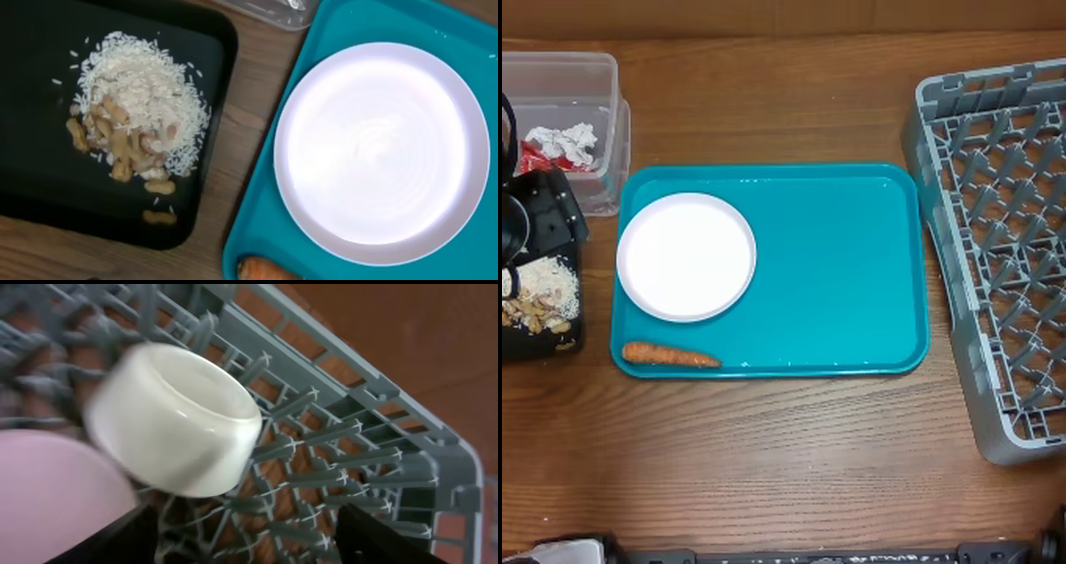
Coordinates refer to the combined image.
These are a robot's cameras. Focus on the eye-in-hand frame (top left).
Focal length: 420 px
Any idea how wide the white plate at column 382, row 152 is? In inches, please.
7.3 in

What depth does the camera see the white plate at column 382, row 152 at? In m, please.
0.368 m

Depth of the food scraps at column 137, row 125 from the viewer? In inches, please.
13.3 in

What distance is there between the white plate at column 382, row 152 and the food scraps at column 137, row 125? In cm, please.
20.9 cm

